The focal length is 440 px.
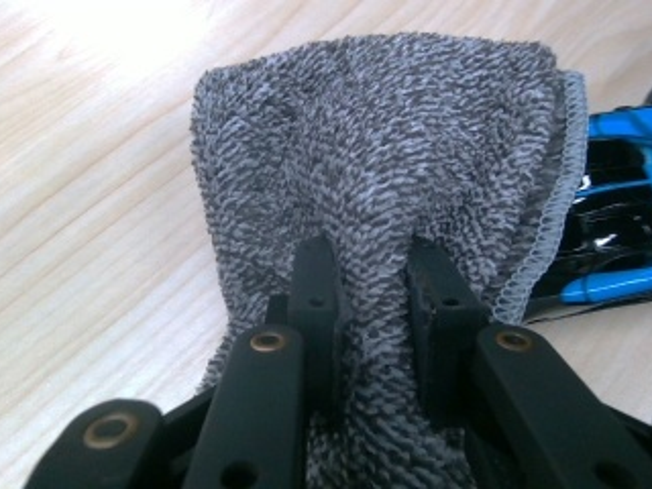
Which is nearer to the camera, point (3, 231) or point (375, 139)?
point (375, 139)

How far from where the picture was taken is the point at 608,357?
15.0 centimetres

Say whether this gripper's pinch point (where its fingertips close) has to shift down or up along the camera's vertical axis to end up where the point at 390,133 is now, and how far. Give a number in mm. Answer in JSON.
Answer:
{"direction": "up", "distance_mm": 31}

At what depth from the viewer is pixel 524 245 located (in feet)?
0.305

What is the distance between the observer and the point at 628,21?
197 millimetres

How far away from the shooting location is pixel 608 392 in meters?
0.147

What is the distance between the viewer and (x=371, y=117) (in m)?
0.094

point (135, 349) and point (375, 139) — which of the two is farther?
point (135, 349)

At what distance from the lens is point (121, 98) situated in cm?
17.5

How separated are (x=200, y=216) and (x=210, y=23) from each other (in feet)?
0.292

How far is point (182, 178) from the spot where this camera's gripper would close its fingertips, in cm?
8.8

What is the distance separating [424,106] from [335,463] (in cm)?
7.3

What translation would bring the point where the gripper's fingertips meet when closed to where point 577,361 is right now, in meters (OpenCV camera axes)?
(0.076, 0.032, 0.036)

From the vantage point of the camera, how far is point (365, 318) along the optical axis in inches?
3.22

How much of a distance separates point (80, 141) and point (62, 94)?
24 millimetres

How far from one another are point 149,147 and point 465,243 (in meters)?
0.129

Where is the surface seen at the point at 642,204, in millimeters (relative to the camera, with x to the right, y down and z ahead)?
(98, -12, 137)

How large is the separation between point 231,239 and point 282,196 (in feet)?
0.049

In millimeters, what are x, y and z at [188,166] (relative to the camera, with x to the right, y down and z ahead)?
(-52, -30, 167)

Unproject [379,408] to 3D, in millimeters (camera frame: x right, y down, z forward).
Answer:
(9, 28, 76)

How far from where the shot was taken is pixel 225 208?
0.102 meters

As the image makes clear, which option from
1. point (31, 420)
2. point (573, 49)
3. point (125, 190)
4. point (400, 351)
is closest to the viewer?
point (400, 351)

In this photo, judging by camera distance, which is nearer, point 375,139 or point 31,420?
point 375,139

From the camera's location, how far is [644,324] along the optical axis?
15.4cm

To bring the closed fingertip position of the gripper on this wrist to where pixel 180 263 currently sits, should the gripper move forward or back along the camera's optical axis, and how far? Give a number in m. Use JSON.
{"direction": "forward", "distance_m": 0.042}

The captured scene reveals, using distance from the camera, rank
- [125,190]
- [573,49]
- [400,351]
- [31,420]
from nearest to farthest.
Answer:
[400,351] < [31,420] < [125,190] < [573,49]

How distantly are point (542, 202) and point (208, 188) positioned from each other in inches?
2.97
